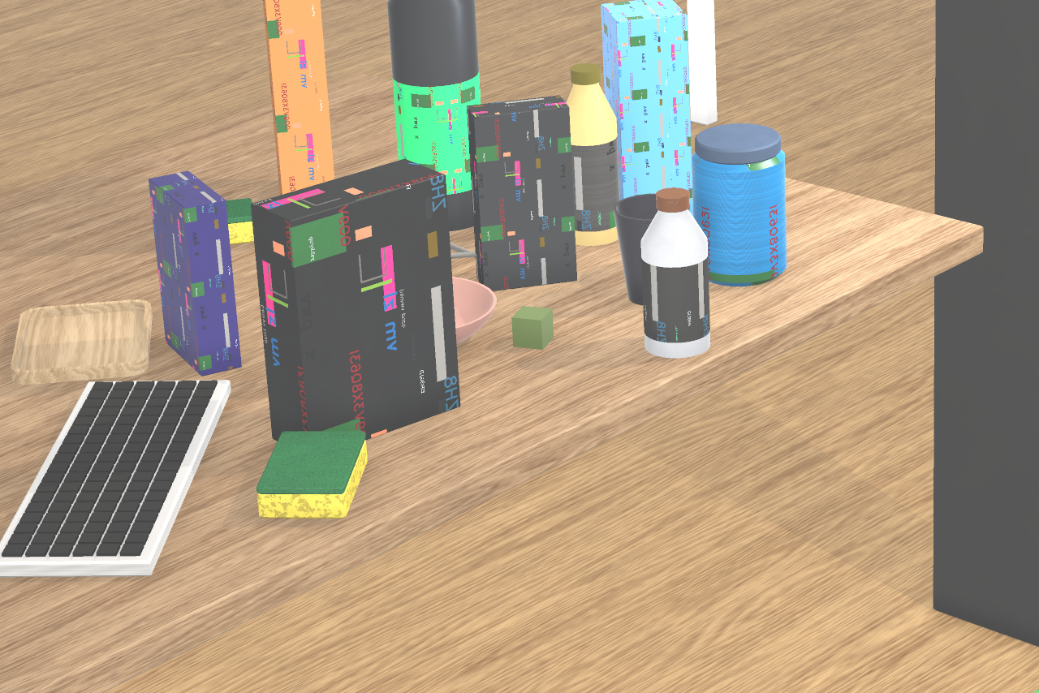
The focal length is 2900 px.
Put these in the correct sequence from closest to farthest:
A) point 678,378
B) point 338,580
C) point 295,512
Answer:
point 295,512 → point 678,378 → point 338,580

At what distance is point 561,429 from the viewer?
2496 millimetres

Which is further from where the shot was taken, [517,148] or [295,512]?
[517,148]

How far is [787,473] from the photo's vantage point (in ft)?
15.023

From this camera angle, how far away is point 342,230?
2.417 meters

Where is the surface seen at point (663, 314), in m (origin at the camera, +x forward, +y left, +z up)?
(2.614, -0.130, 0.029)

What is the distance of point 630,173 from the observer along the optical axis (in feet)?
9.598

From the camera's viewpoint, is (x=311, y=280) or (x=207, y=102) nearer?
(x=311, y=280)

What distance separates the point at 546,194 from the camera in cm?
277.6

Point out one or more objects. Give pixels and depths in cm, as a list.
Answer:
- box [195,273]: 260.7 cm

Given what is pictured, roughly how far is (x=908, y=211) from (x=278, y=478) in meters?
0.864

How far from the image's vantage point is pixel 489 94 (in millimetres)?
6463

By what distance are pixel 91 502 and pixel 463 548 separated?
6.720 feet

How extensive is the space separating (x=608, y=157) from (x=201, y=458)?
604 millimetres

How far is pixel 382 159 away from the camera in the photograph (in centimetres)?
318.2

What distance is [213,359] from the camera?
2644 mm

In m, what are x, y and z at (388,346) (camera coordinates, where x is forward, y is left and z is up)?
(2.482, 0.112, 0.000)

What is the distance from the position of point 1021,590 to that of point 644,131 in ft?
4.434
